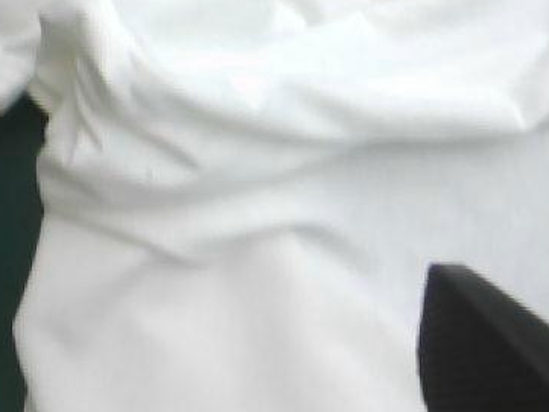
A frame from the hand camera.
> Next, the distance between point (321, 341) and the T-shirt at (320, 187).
Around 62 millimetres
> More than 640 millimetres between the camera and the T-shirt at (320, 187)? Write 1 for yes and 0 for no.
0
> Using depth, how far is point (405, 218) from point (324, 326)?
Around 59 millimetres
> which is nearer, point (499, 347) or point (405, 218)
Point (499, 347)
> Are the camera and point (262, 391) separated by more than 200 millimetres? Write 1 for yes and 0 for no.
1
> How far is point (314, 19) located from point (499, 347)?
Around 247 millimetres
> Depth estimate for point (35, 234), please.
Around 305 millimetres
